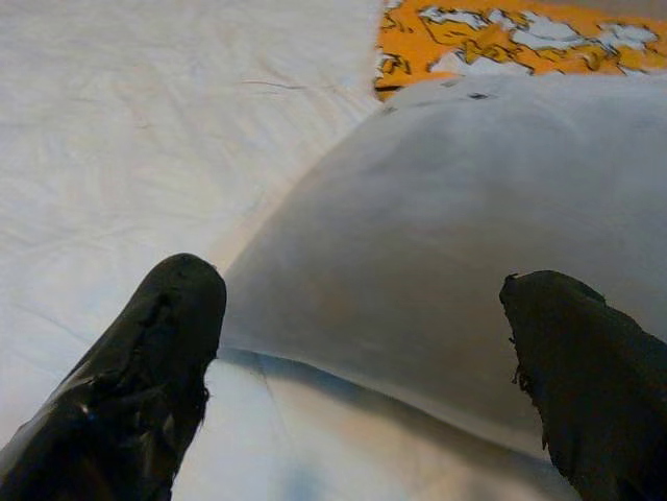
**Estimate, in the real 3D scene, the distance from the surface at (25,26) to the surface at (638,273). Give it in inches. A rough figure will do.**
Roughly 31 in.

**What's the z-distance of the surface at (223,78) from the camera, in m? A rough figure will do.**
0.52 m, roughly.

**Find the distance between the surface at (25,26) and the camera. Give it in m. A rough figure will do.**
I'd estimate 0.60 m.

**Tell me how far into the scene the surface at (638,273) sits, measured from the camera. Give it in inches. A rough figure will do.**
It's about 5 in away.

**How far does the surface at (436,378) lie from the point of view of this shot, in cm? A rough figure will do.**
It's about 17 cm away.

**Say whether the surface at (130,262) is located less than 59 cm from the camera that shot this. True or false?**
true

